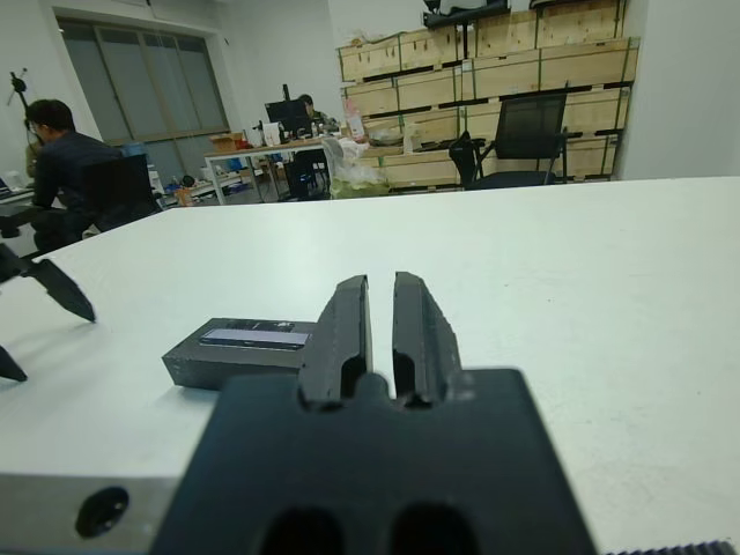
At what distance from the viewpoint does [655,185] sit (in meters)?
0.53

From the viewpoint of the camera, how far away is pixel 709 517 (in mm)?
129

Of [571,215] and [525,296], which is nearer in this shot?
[525,296]

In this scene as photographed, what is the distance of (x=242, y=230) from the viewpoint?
61.7 centimetres

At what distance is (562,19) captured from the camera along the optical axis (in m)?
2.27

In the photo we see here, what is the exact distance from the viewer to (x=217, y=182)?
12.621 feet

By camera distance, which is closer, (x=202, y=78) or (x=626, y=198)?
(x=626, y=198)

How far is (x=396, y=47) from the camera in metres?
2.63

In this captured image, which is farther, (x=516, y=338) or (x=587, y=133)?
(x=587, y=133)

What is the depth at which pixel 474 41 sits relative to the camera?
246.3 centimetres

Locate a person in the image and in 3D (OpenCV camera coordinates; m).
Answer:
(64, 174), at (-1.571, -0.606, 1.658)

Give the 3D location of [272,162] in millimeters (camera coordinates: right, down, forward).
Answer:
(-1305, -1595, 4074)

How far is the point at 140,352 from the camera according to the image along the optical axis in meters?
0.29

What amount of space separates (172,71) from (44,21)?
155.2 cm

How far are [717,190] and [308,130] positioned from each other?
4028 mm

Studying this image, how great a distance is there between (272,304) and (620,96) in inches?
112.08

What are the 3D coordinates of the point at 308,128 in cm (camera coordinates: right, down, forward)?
(-83.4, -189.1, 386.4)

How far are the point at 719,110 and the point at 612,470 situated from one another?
2.56 m
